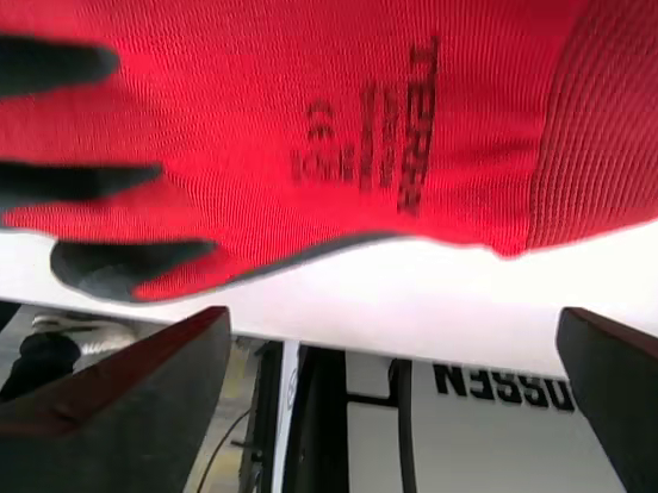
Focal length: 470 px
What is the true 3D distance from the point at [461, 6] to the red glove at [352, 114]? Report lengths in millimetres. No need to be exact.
About 30 millimetres.
